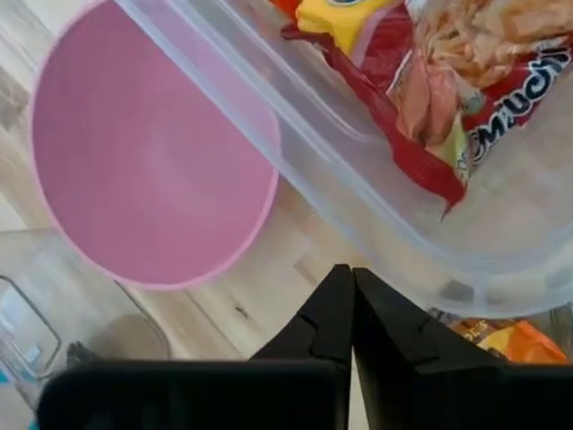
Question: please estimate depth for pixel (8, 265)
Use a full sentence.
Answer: From where the picture was taken, pixel (8, 265) is about 34.8 centimetres away.

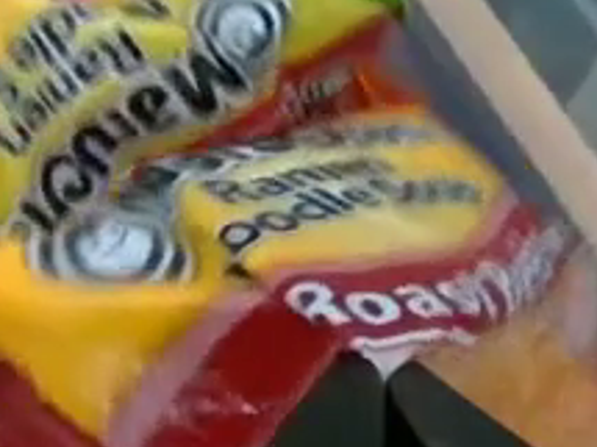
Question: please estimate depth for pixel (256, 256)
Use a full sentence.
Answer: From where the picture was taken, pixel (256, 256) is about 14.9 centimetres away.

